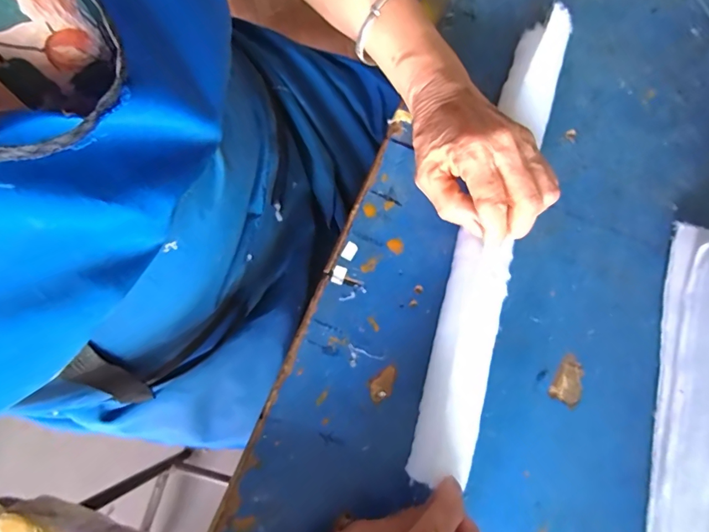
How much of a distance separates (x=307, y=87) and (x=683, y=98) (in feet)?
1.078

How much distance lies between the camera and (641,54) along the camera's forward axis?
1.045 feet

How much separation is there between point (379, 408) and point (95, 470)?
940 mm

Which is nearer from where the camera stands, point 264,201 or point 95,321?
point 95,321

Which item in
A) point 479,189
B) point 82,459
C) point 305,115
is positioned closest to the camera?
point 479,189

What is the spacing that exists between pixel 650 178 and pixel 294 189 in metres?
0.290

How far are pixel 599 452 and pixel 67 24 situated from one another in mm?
339

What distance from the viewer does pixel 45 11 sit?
14.8 cm

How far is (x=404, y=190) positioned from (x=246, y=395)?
23.0 centimetres

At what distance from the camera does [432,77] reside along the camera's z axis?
0.914ft

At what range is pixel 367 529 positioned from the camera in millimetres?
225

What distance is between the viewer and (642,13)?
0.332 metres

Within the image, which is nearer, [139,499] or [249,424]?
[249,424]

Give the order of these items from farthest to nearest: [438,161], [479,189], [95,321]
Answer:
[438,161] > [479,189] > [95,321]

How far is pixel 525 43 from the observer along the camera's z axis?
308 mm

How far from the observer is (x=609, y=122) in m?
0.308

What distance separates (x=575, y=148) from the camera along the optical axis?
12.06 inches

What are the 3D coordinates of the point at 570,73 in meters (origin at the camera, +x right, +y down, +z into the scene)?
(0.177, -0.158, 0.320)

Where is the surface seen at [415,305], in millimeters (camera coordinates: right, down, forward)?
(43, 27, 283)

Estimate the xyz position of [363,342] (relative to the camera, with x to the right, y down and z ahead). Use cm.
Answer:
(0.7, 5.1, 27.8)

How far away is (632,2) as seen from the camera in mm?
334

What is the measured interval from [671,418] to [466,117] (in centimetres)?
22.4

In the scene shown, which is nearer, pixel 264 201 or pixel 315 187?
pixel 264 201
